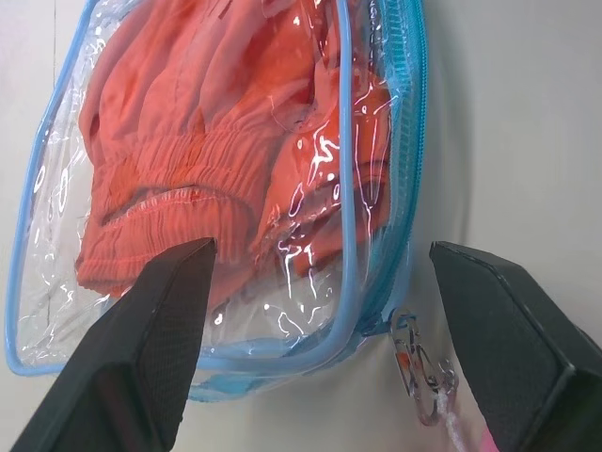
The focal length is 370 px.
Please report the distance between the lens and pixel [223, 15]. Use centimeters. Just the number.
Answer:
13.7
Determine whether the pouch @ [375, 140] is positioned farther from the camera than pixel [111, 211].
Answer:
no
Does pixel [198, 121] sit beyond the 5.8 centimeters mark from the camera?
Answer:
yes
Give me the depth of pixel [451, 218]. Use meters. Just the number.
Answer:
0.130
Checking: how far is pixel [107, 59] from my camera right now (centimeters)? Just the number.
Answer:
16.5
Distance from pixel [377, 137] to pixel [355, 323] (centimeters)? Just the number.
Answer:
5.3
